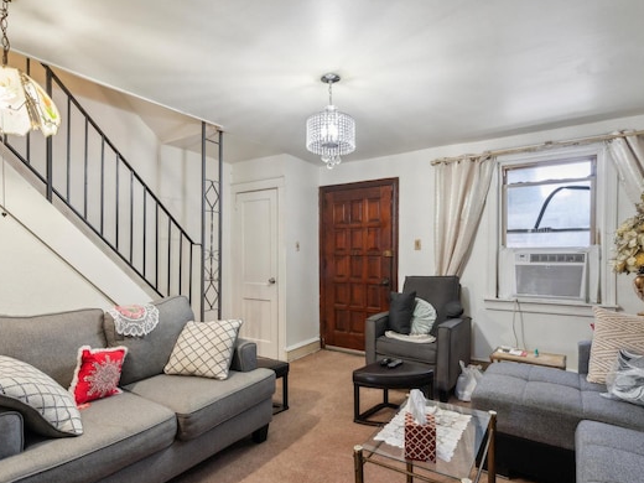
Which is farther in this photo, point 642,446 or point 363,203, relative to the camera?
point 363,203

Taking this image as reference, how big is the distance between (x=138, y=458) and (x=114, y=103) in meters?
3.24

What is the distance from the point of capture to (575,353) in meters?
3.41

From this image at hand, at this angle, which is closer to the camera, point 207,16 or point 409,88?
point 207,16

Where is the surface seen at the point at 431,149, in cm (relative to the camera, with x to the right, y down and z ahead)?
(125, -104, 421)

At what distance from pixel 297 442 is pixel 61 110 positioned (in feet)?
10.9

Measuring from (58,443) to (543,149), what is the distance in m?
4.23

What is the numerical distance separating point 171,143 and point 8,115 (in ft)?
6.74

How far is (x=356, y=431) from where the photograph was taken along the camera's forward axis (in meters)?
2.58

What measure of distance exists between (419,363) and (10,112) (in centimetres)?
328

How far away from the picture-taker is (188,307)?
9.10 ft

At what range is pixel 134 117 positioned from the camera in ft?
12.3

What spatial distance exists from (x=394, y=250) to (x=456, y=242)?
0.73 meters

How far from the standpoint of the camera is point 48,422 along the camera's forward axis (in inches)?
61.5

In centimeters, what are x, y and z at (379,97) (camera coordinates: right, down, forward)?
(44, -109, 281)

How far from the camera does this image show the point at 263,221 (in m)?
4.46

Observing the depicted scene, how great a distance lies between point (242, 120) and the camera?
3.34 metres

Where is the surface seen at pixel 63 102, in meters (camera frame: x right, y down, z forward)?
(-2.23, -1.20, 3.19)

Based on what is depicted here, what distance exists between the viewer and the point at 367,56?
87.0 inches

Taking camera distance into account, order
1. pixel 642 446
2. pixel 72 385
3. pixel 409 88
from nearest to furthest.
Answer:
pixel 642 446
pixel 72 385
pixel 409 88

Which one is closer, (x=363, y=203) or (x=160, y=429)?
(x=160, y=429)

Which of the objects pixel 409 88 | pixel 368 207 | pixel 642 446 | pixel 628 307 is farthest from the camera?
pixel 368 207

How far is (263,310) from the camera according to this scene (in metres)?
4.47
